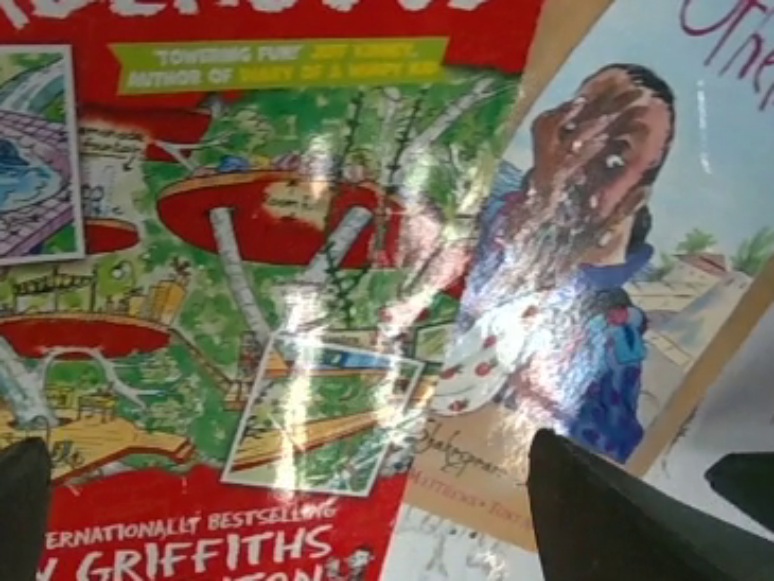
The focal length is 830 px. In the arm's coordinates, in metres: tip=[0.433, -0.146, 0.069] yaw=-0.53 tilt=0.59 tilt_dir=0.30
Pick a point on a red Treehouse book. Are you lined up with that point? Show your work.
Red Treehouse book: pixel (179, 223)
Where the gripper would land: (221, 375)
Gap right in the picture: about -0.006 m
Gap up in the picture: about 0.035 m
Picture right, in the arm's axes = (cos(yaw), sin(yaw)) = (cos(-0.53), sin(-0.53)) = (0.863, -0.506)
Picture up, in the arm's axes = (-sin(yaw), cos(yaw)) = (0.506, 0.863)
Move = gap right * picture right + gap up * picture up = -0.006 * (0.863, -0.506) + 0.035 * (0.506, 0.863) = (0.013, 0.033) m
Target = tip + move = (0.433, -0.146) + (0.013, 0.033) = (0.446, -0.113) m
Length of the move = sqrt(0.013^2 + 0.033^2) = 0.035 m
Lined up (within 0.02 m)? 0.035 >= 0.02, so no
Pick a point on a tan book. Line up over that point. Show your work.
Tan book: pixel (711, 204)
Where the gripper would land: (221, 375)
Gap right in the picture: about 0.150 m
Gap up in the picture: about 0.017 m
Picture right, in the arm's axes = (cos(yaw), sin(yaw)) = (cos(-0.53), sin(-0.53)) = (0.863, -0.506)
Picture up, in the arm's axes = (-sin(yaw), cos(yaw)) = (0.506, 0.863)
Move = gap right * picture right + gap up * picture up = 0.150 * (0.863, -0.506) + 0.017 * (0.506, 0.863) = (0.138, -0.061) m
Target = tip + move = (0.433, -0.146) + (0.138, -0.061) = (0.571, -0.207) m
Length of the move = sqrt(0.138^2 + (-0.061)^2) = 0.151 m
Lined up to begin with (within 0.02 m)? 0.151 >= 0.02, so no
